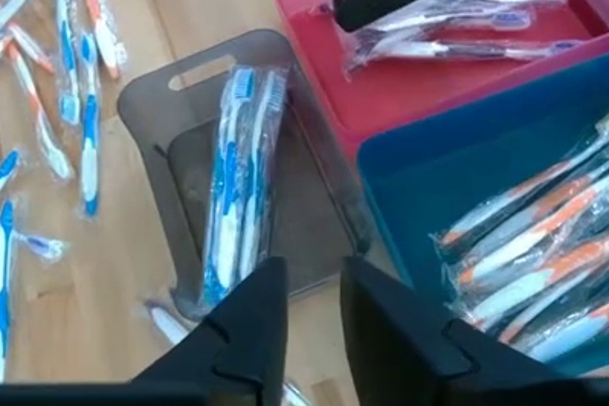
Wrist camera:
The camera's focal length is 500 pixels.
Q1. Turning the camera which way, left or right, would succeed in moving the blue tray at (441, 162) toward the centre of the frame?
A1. Right

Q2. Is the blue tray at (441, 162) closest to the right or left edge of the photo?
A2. Right

